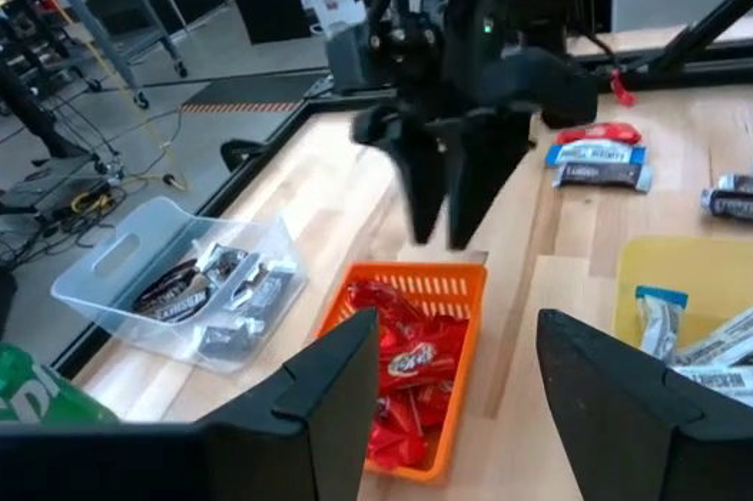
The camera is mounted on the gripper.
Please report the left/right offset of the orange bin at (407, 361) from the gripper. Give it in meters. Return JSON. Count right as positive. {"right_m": -0.018}
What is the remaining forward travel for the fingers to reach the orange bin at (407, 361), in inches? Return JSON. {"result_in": 6.3}
